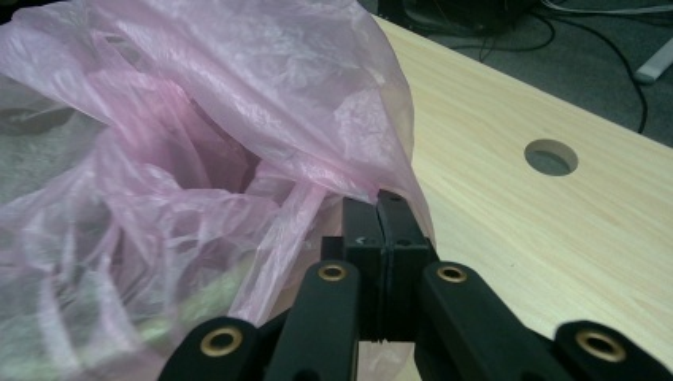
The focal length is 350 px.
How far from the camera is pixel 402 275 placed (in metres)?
0.08

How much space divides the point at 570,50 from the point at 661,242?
158.6cm

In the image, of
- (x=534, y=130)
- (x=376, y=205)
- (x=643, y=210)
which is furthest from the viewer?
(x=534, y=130)

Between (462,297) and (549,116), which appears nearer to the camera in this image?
(462,297)

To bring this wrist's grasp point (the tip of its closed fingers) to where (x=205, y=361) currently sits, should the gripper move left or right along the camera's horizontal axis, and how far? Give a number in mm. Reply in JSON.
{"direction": "left", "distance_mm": 28}

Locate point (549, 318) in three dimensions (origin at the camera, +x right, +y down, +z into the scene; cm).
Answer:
(16.5, 9.9, 26.5)

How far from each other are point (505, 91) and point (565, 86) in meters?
1.25

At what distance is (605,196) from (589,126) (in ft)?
0.30

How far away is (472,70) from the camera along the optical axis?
0.44m

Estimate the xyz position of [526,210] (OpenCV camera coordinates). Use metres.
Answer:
(0.177, 0.019, 0.319)

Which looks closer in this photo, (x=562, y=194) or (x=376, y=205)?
(x=376, y=205)

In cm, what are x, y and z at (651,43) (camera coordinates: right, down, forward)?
(135.0, -62.8, 147.1)

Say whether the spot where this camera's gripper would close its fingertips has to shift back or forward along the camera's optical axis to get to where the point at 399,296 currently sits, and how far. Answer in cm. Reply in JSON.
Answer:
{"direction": "back", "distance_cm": 3.4}

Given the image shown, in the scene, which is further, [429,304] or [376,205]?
[376,205]

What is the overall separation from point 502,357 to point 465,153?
13.49 inches

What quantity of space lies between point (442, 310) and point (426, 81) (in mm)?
423

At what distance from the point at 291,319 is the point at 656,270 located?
0.35 meters

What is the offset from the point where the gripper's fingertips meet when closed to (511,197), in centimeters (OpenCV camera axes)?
(15.9, 0.0, 21.6)

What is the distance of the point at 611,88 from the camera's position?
1350mm

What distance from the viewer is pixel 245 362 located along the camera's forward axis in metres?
0.05

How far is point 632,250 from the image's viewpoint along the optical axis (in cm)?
28.7

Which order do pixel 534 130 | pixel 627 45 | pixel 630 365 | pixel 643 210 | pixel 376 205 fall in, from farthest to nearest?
pixel 627 45 → pixel 534 130 → pixel 643 210 → pixel 376 205 → pixel 630 365

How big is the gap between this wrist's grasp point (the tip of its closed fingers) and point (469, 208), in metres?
0.24

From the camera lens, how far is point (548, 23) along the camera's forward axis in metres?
1.64

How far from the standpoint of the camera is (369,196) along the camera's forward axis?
4.40 inches

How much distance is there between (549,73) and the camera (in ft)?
4.72

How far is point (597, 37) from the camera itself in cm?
153.5
